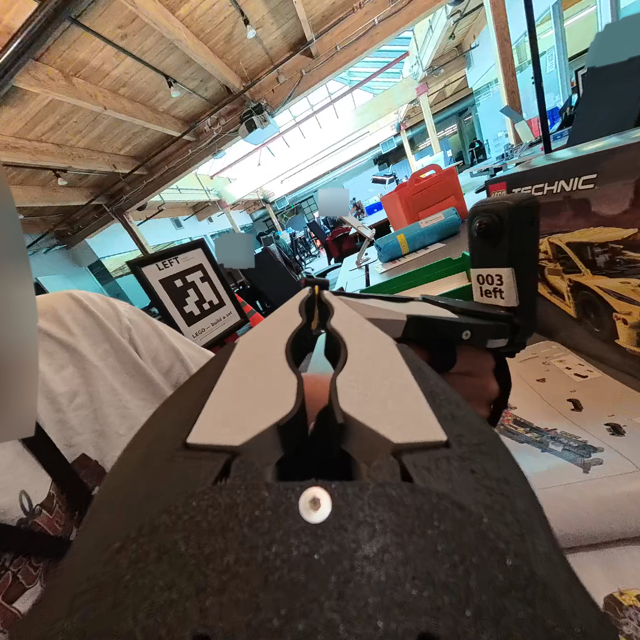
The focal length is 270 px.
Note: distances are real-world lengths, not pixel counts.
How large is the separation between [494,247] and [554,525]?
231 millimetres

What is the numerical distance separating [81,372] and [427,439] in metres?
0.385

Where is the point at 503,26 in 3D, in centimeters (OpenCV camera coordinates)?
(253.7, -406.0, 371.9)

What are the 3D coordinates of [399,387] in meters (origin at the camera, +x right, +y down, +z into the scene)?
(0.023, 0.020, 0.078)

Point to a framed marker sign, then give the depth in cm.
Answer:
(190, 291), 79.8 cm

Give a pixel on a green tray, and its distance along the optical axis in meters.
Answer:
[415, 277], 0.712 meters

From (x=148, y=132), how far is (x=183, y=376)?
225.69 inches

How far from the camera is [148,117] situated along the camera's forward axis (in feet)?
12.518

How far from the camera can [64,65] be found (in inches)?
109.16

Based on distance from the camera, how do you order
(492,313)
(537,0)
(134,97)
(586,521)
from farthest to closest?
(537,0) → (134,97) → (586,521) → (492,313)

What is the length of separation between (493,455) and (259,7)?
16.410 ft

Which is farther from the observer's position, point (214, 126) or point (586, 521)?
point (214, 126)

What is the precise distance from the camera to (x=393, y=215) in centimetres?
153.3

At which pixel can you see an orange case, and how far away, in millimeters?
(426,197), 1296 millimeters

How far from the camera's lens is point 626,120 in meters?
0.902

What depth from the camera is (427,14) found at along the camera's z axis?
12.668 feet

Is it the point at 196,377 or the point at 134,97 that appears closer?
the point at 196,377

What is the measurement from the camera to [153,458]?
0.061 metres

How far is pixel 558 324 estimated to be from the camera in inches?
15.78

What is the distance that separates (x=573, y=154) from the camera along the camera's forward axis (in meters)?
0.299
